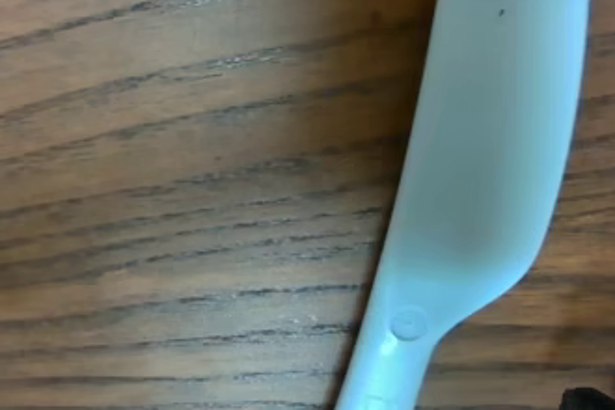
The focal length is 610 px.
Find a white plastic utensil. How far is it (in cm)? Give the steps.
Pixel: (489, 148)
Opposite edges: (399, 193), (545, 231)
Span in the image = √((545 - 399)² + (231 - 193)²) = 151 px
Real span ≈ 2.3 cm
Depth = focal length · real span / span in the image = 610 · 2.3 / 151 = 9.3 cm
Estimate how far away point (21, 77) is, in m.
0.093
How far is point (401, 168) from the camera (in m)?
0.093
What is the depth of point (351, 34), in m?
0.086
